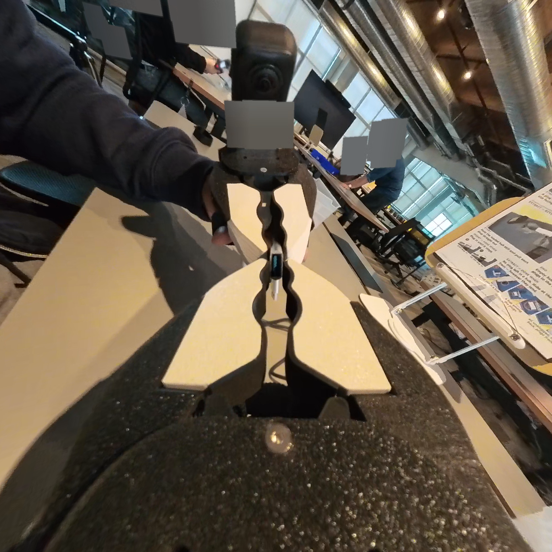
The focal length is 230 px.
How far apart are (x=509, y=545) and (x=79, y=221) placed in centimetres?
32.9

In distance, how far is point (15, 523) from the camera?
10.6cm

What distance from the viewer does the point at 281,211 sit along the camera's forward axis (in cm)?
18.8

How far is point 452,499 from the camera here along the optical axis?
43mm

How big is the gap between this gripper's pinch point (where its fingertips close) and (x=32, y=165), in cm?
41.2

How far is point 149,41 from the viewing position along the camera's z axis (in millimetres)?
1434

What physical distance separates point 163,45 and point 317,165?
7.087ft

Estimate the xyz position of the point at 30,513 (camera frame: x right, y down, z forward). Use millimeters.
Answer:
(-117, 113, 111)

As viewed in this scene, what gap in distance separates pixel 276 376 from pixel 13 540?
189mm

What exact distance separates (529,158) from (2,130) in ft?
18.27

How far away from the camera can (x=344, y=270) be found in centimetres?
62.2

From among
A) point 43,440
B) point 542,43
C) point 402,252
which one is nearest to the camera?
point 43,440

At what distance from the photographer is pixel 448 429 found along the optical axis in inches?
2.22

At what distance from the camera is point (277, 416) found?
216mm

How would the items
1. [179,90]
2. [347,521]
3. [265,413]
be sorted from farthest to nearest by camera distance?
1. [179,90]
2. [265,413]
3. [347,521]

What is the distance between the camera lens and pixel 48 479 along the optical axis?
0.394ft

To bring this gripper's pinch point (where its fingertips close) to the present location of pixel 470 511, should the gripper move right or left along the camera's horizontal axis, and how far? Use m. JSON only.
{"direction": "right", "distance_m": 0.034}

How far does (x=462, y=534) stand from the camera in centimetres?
3.9

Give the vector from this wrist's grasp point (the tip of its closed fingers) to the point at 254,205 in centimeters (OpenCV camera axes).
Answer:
(-1.8, -4.8, 4.2)

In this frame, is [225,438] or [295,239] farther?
[295,239]

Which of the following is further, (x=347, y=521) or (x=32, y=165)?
(x=32, y=165)

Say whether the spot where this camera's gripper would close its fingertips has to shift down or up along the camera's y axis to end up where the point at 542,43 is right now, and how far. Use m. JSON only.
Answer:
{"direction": "up", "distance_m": 2.302}

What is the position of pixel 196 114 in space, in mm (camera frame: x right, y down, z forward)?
(-625, -1276, 1827)

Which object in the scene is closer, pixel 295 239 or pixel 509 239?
pixel 295 239

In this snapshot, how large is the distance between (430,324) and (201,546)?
14.666 ft

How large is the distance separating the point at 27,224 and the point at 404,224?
3.61 meters

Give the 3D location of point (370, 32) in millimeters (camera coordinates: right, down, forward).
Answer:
(1751, -4506, 4293)
